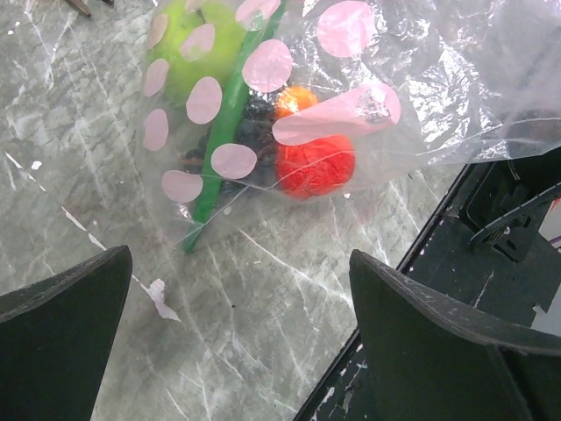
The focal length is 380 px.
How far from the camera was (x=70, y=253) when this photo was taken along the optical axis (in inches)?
9.75

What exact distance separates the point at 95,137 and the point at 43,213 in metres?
0.070

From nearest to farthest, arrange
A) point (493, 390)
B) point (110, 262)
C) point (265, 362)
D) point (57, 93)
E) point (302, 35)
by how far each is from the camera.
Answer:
point (493, 390) < point (110, 262) < point (302, 35) < point (265, 362) < point (57, 93)

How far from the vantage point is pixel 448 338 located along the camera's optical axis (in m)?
0.076

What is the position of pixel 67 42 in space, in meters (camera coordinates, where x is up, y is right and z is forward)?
(0.139, -0.177, 0.301)

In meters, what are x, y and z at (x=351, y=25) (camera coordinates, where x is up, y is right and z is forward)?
(0.086, 0.033, 0.178)

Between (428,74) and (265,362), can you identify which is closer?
(428,74)

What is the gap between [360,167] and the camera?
0.739ft

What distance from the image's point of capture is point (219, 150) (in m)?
0.209

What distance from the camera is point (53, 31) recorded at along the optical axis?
0.301 m

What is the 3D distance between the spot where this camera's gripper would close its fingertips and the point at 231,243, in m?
0.139

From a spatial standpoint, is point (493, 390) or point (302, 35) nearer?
point (493, 390)

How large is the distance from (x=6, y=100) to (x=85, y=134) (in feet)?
0.206

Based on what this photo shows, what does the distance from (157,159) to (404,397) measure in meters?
0.190

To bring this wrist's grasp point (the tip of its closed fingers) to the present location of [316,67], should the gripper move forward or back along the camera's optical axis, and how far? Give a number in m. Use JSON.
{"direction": "forward", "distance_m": 0.037}

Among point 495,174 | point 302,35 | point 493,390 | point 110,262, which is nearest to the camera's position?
point 493,390

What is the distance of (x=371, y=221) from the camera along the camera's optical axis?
0.331 meters

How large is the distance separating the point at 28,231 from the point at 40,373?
0.199 metres

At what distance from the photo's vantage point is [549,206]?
1.285 ft

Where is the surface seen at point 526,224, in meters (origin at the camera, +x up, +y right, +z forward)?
(-0.013, 0.231, 0.370)

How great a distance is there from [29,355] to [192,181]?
156 millimetres

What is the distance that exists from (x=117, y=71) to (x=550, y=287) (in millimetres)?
428

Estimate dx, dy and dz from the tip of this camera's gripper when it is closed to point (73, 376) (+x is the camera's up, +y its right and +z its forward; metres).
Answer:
(-0.027, -0.041, -0.049)

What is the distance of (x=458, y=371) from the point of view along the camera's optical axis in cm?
7.2

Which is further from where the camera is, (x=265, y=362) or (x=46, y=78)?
(x=46, y=78)

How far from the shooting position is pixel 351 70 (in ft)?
0.608

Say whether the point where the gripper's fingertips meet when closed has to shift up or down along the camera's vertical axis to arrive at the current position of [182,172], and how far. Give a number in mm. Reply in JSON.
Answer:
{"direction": "up", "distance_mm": 41}
